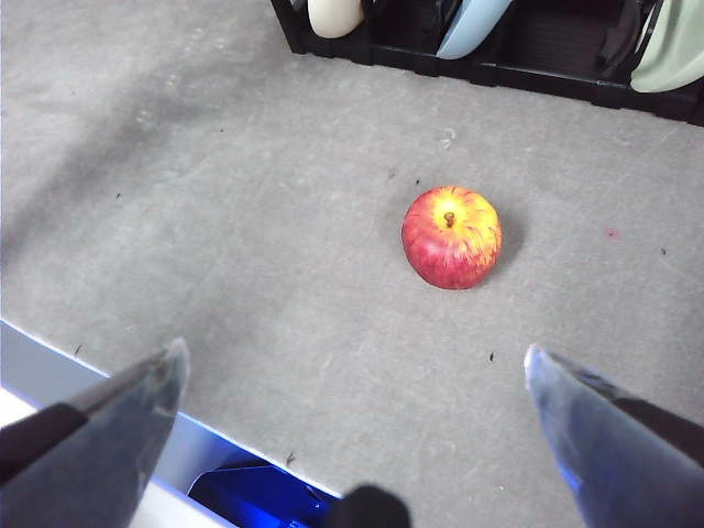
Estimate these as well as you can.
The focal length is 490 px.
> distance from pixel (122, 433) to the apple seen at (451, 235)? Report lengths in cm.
It's about 27 centimeters.
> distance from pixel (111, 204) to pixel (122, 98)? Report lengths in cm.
It's about 14 centimeters.
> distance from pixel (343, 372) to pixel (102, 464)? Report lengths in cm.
It's about 29 centimeters.
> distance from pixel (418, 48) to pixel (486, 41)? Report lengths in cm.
It's about 7 centimeters.
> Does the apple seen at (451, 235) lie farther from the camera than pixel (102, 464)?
Yes
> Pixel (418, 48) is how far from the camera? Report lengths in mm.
Roughly 475 millimeters.
